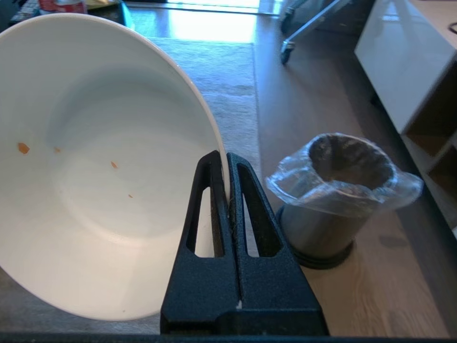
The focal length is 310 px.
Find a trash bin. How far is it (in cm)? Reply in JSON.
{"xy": [336, 199], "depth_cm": 64.1}
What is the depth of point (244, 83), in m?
1.428
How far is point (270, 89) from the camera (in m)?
1.414
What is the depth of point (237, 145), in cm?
115.7
